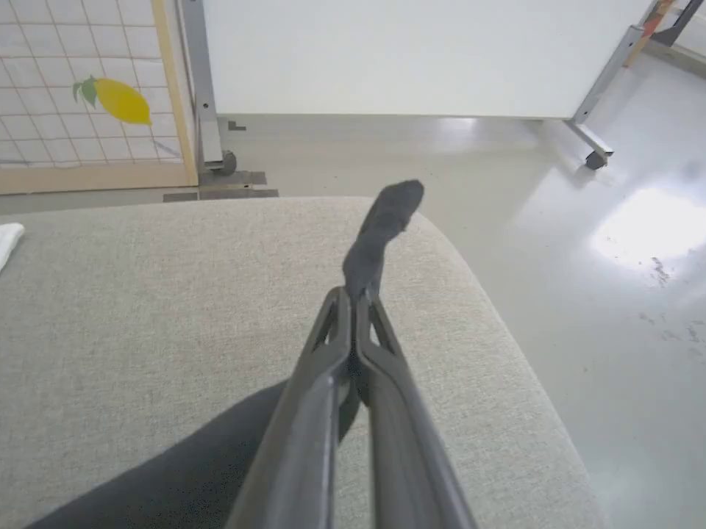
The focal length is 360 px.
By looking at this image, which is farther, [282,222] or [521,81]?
[521,81]

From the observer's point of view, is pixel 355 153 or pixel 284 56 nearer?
pixel 284 56

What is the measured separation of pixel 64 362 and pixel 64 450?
0.170 ft

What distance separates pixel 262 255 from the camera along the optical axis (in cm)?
29.0

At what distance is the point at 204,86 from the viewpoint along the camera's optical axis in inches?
32.29

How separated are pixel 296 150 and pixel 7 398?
922 mm

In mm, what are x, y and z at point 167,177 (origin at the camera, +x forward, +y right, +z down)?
(793, -416, -196)

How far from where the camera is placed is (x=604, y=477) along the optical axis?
604 millimetres

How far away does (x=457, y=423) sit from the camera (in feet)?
0.761

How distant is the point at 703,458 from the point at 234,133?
1.275 m

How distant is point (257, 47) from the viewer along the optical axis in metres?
0.797

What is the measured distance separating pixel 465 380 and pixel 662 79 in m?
2.651

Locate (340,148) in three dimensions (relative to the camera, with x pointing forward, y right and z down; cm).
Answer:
(106.7, -3.6, -34.3)

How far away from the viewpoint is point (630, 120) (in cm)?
156.4

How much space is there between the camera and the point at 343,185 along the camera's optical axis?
3.159ft

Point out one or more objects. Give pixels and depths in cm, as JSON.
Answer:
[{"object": "pale glossy floor", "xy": [640, 294], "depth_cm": 90.0}]

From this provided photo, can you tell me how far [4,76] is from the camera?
55.3 centimetres

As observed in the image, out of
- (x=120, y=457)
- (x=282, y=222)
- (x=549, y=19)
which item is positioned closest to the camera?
(x=120, y=457)
